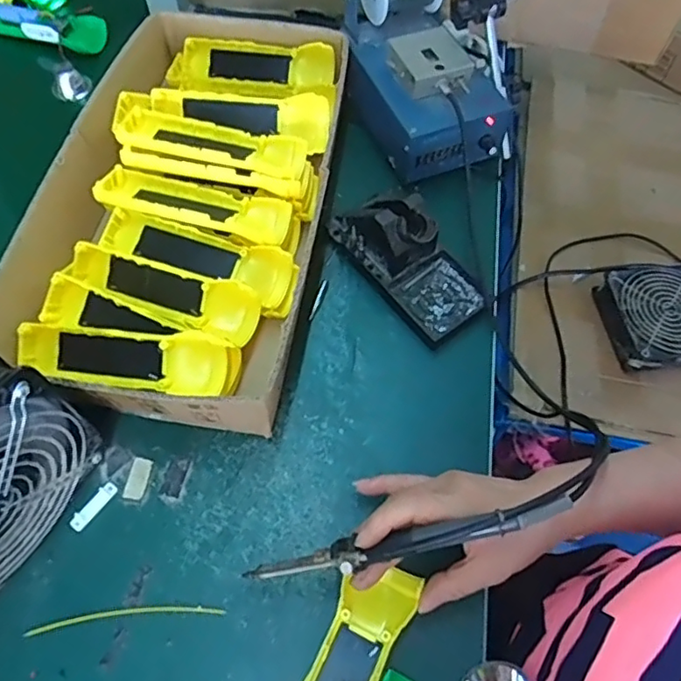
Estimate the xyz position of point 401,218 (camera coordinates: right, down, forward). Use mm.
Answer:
(51, -103, 488)

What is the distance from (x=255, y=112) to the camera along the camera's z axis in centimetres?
55.2

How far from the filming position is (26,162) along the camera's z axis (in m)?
1.110

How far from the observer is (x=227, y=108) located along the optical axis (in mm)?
557

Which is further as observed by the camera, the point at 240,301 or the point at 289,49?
the point at 289,49

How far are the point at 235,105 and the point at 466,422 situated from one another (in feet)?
1.181

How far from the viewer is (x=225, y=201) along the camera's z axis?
0.523m

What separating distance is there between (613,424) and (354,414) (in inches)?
14.34

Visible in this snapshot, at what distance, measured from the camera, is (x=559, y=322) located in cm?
72.9

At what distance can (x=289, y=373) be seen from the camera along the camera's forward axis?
0.500 metres

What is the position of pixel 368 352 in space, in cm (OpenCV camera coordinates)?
(2.5, 1.0, 51.1)

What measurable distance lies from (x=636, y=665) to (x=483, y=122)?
1.526ft

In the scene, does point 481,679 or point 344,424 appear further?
point 344,424

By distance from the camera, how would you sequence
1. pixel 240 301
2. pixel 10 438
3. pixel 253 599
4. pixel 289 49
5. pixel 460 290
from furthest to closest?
pixel 289 49, pixel 460 290, pixel 240 301, pixel 253 599, pixel 10 438

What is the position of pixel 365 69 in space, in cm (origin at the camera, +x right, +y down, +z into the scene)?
(2.5, -27.5, 58.4)

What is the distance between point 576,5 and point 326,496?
25.99 inches

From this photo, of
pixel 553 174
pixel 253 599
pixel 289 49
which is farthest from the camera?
pixel 553 174

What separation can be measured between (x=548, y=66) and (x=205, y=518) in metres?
0.860

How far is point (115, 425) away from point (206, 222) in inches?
7.04

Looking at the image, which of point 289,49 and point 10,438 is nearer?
point 10,438

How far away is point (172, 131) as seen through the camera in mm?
542

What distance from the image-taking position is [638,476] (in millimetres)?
405

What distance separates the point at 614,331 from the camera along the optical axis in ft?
2.387
